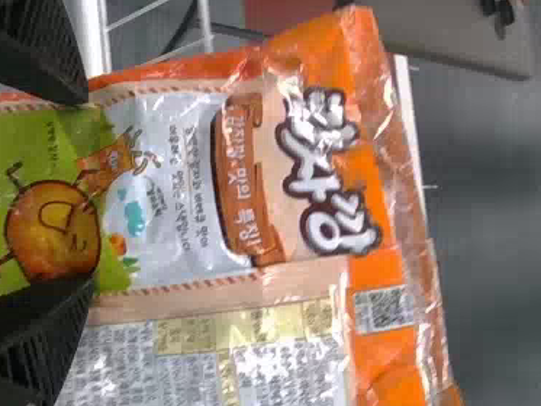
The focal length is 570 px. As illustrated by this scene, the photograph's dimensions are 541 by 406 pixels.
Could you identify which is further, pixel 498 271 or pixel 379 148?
pixel 498 271

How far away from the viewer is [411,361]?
0.594 ft

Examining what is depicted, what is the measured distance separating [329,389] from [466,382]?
257.5 cm

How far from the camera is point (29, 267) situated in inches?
7.09

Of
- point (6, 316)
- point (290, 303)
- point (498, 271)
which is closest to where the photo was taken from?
point (6, 316)

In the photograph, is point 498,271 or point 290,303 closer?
point 290,303

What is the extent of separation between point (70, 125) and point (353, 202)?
0.299 feet

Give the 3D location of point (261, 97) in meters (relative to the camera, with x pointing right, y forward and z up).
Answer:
(-0.003, 0.179, 0.033)

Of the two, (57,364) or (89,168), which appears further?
(89,168)

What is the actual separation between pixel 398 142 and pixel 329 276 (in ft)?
0.164

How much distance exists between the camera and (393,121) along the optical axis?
18.7 cm

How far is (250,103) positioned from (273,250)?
0.152 ft

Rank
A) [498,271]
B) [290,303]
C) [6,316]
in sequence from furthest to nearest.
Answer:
[498,271] > [290,303] > [6,316]

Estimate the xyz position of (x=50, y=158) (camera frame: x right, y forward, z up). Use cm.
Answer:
(-6.8, 17.9, 1.4)

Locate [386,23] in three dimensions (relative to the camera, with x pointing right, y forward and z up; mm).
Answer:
(179, 868, 277)

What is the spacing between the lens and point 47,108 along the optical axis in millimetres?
180

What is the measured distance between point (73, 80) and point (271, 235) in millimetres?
73

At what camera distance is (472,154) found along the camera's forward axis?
279.1 centimetres

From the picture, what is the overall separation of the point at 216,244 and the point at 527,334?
3225 millimetres

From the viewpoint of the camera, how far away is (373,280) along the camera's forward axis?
179 millimetres

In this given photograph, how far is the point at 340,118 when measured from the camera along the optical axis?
0.180 metres

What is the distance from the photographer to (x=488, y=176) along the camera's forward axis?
2885 millimetres

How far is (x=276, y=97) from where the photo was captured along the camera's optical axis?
0.588 ft
